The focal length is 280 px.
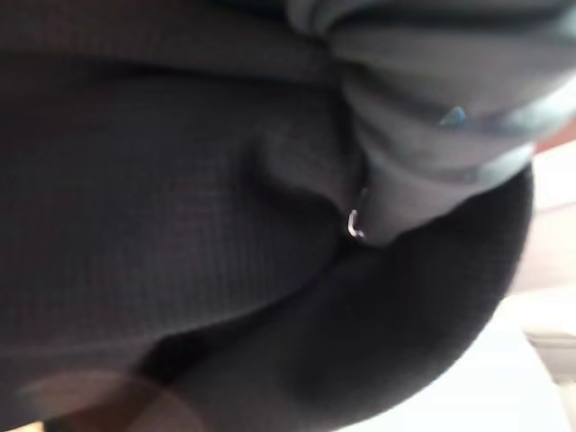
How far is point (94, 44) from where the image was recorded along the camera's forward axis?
2.66 inches

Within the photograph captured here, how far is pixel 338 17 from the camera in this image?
0.057 m

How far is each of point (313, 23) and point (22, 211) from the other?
8.4 centimetres

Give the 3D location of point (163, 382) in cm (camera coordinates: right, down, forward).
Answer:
(-4.8, 5.5, 10.2)

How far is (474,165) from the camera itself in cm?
7.2

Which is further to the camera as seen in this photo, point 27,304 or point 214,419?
point 214,419

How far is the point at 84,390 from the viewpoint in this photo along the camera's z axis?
3.29 inches

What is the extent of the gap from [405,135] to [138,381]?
4.55 inches

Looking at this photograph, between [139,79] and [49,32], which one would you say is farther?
[139,79]

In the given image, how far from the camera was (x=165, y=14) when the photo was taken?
6.2 centimetres

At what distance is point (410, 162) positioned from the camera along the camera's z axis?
0.084 meters

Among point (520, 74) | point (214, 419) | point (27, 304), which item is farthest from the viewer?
point (214, 419)

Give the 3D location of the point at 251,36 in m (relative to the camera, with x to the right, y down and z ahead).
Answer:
(-0.012, -0.055, 0.079)

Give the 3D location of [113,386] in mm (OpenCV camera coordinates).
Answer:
(-57, 49, 88)

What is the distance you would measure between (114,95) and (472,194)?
0.105m

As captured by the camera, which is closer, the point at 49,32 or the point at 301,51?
the point at 49,32

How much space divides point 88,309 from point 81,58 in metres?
0.065

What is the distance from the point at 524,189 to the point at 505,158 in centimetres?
1.5

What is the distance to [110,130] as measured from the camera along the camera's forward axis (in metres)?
0.079

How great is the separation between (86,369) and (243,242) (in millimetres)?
62

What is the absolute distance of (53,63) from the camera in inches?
2.67

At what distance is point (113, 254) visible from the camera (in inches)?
3.07

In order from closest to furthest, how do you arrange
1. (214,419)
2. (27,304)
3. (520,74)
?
1. (520,74)
2. (27,304)
3. (214,419)
